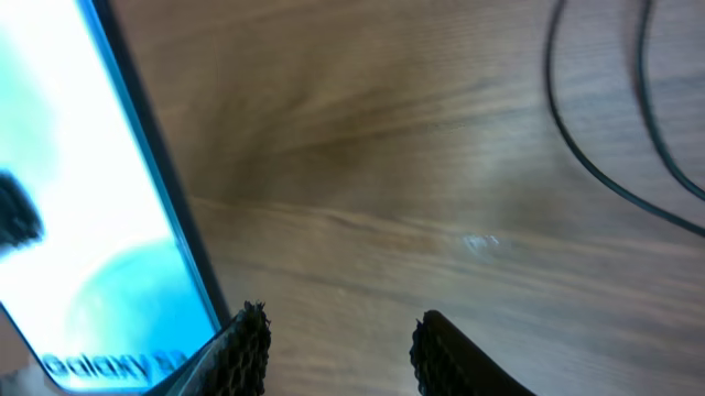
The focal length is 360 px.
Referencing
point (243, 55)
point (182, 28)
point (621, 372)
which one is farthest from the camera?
point (182, 28)

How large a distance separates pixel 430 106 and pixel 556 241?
149 millimetres

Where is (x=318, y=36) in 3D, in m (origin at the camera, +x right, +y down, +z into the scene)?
(-0.030, -0.161, 0.360)

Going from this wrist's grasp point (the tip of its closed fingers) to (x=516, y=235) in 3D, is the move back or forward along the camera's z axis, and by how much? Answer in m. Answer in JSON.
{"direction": "forward", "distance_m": 0.191}

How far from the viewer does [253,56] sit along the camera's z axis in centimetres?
40.1

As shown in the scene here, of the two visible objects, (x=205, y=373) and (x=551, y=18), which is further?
(x=551, y=18)

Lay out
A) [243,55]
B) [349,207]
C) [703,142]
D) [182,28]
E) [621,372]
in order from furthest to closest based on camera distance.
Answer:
[182,28]
[243,55]
[349,207]
[621,372]
[703,142]

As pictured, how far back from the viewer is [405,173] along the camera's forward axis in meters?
0.326

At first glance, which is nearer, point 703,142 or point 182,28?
point 703,142

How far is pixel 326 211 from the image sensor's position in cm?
37.0

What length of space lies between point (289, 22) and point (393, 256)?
0.266m

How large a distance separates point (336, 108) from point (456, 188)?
141mm

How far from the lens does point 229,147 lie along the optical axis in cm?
42.8

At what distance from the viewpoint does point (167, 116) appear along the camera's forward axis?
47.8 centimetres

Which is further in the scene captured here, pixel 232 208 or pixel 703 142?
pixel 232 208

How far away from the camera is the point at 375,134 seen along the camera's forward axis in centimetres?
33.8

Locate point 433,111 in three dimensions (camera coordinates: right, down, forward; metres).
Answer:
(0.073, -0.074, 0.310)

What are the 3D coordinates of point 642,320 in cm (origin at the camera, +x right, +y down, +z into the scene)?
(20.8, 8.8, 25.1)

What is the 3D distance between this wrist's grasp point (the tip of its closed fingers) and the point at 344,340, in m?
0.299

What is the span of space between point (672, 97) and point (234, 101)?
399mm

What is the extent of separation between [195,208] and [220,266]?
0.275 ft

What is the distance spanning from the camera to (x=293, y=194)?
38.8 centimetres

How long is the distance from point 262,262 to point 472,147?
0.263 m

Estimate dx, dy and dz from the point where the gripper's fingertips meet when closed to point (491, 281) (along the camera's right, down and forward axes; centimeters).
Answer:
(11.9, 3.6, 20.3)

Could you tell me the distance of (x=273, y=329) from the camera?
0.417 m

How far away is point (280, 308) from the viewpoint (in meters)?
0.409

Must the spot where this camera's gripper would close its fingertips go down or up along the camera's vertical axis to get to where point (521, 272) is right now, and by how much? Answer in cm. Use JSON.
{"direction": "down", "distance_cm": 2.6}
